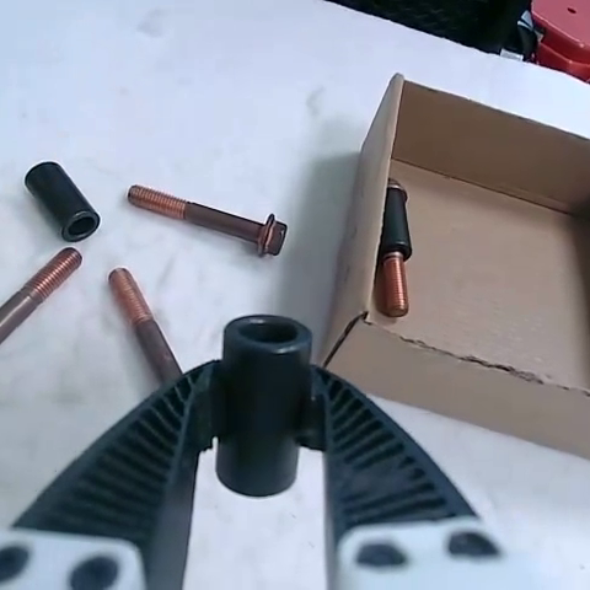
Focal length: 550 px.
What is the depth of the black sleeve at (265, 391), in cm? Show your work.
Actual size ≈ 4.3 cm
Endpoints: (258, 314), (275, 494)
Size in the image = sqrt((275 - 258)^2 + (494 - 314)^2) = 181 px
Distance = focal length * actual size / size in the image = 550 * 4.3 / 181 = 13.1 cm
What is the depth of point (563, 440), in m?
0.229
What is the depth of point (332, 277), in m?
0.262
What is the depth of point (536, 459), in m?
0.232
